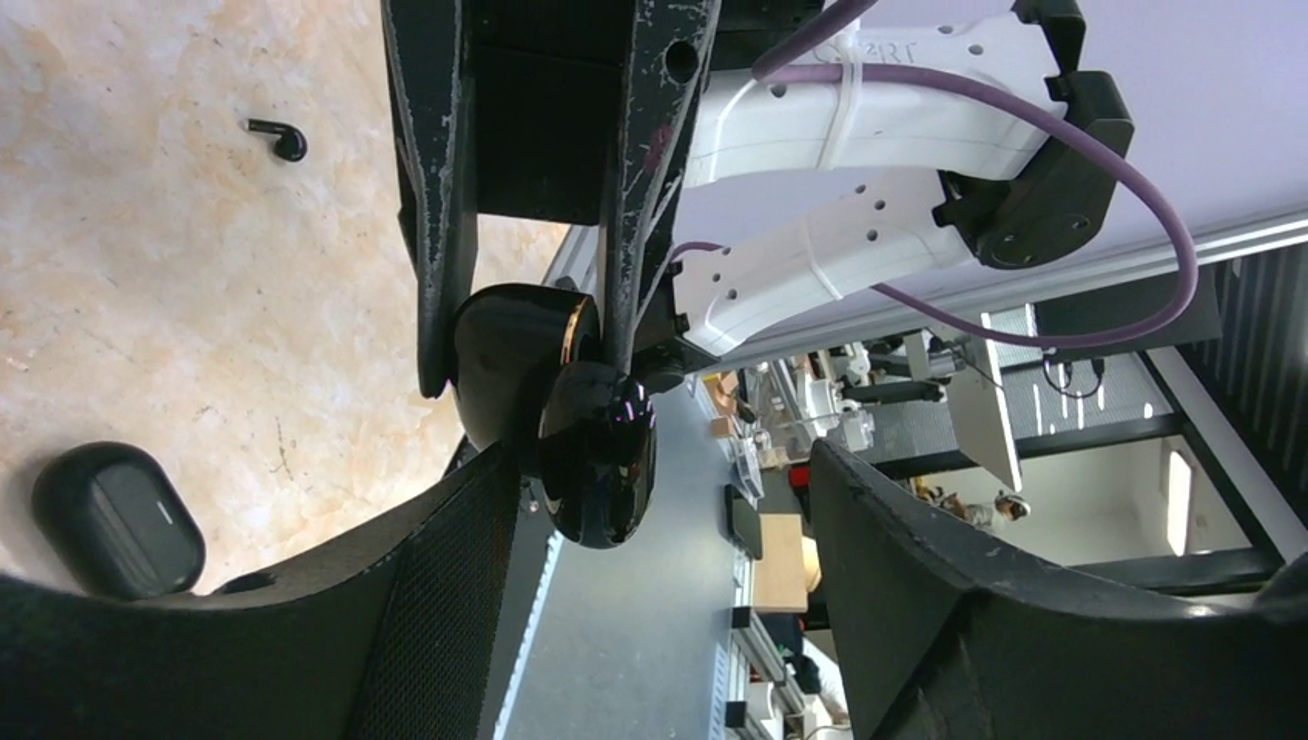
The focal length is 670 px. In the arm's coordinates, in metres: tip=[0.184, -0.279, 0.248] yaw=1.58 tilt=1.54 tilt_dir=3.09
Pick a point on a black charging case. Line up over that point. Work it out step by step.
Black charging case: at (116, 523)
Where the gripper would land: (55, 600)
Gap right in the image ≈ -0.007 m, after correcting for the viewing angle (in raw pixels, the point is right of the landing spot)
Gap up in the image ≈ 0.021 m
Image right, in the arm's axes = (cos(yaw), sin(yaw)) = (cos(1.58), sin(1.58)) = (-0.009, 1.000)
Image up, in the arm's axes = (-sin(yaw), cos(yaw)) = (-1.000, -0.009)
Move = gap right × image right + gap up × image up = -0.007 × (-0.009, 1.000) + 0.021 × (-1.000, -0.009) = (-0.021, -0.007) m
Goal = tip + move = (0.184, -0.279) + (-0.021, -0.007) = (0.163, -0.286) m
Distance to move = √((-0.021)² + (-0.007)²) = 0.022 m
Lined up already (within 0.02 m)? 0.022 ≥ 0.02, so no
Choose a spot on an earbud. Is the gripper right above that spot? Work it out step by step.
Earbud: at (292, 145)
Where the gripper would land: (55, 600)
Gap right in the image ≈ -0.013 m, after correcting for the viewing angle (in raw pixels, the point is right of the landing spot)
Gap up in the image ≈ 0.239 m
Image right, in the arm's axes = (cos(yaw), sin(yaw)) = (cos(1.58), sin(1.58)) = (-0.009, 1.000)
Image up, in the arm's axes = (-sin(yaw), cos(yaw)) = (-1.000, -0.009)
Move = gap right × image right + gap up × image up = -0.013 × (-0.009, 1.000) + 0.239 × (-1.000, -0.009) = (-0.239, -0.015) m
Goal = tip + move = (0.184, -0.279) + (-0.239, -0.015) = (-0.055, -0.294) m
Distance to move = √((-0.239)² + (-0.015)²) = 0.239 m
Lined up (within 0.02 m)? 0.239 ≥ 0.02, so no
